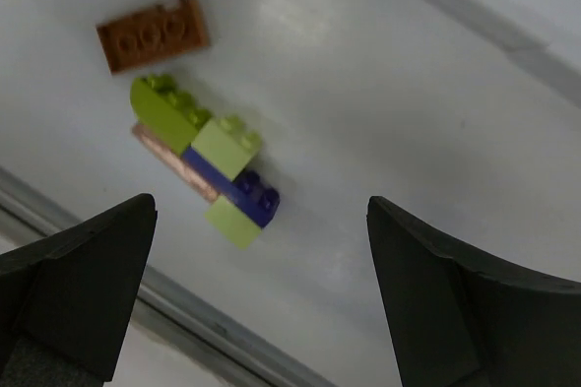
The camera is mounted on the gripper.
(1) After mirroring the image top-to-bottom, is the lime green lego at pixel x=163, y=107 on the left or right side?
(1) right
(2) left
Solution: 2
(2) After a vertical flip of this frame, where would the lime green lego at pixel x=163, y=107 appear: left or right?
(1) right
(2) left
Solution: 2
